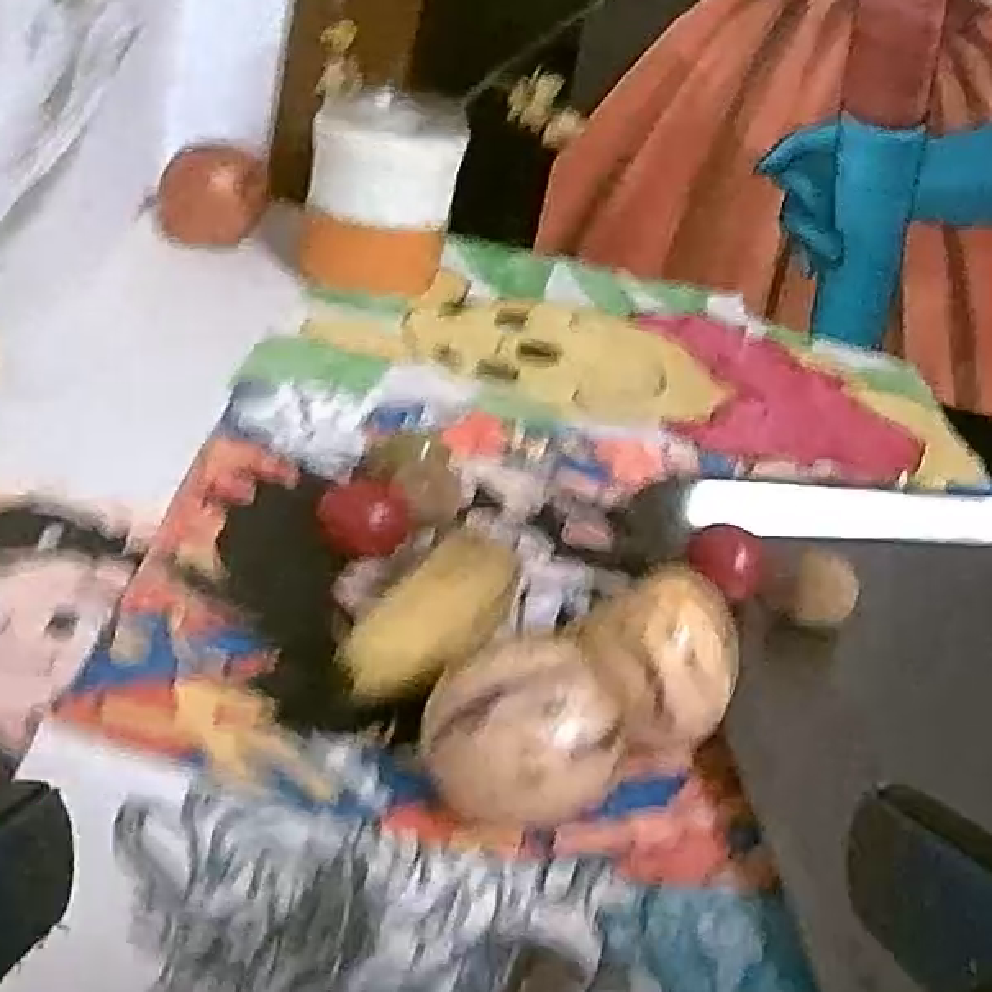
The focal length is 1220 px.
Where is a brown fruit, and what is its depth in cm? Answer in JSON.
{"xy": [215, 187], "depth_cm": 66.3}
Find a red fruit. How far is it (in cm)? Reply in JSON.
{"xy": [361, 512], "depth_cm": 40.6}
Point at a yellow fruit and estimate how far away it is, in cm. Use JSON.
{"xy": [461, 587], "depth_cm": 35.7}
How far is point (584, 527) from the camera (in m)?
0.473
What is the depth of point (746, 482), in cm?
49.1
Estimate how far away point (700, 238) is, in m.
0.952
